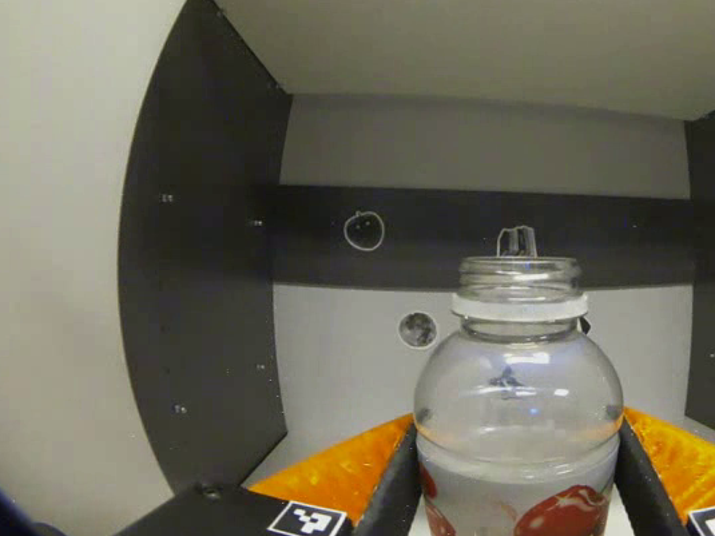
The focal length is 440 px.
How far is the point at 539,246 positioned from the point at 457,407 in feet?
1.145

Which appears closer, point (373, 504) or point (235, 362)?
point (373, 504)

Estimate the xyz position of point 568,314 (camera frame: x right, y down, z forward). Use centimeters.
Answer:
(5.2, 1.4, 9.7)

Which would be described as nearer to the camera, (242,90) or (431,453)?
(431,453)

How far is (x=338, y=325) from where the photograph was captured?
1.477ft

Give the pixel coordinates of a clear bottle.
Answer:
(519, 364)

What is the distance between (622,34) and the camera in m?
0.232

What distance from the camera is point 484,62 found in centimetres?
32.8

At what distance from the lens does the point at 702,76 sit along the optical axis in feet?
0.840

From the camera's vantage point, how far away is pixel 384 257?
437 mm

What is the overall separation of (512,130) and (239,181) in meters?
0.284

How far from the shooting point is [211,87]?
0.285 metres

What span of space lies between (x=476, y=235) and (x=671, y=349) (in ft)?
0.910

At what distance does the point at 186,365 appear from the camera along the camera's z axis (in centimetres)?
27.6

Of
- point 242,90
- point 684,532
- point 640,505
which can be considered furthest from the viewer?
point 242,90

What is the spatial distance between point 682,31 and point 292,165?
40.3cm

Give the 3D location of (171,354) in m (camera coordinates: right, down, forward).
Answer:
(-0.126, 0.064, 0.257)

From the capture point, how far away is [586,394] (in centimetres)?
9.4
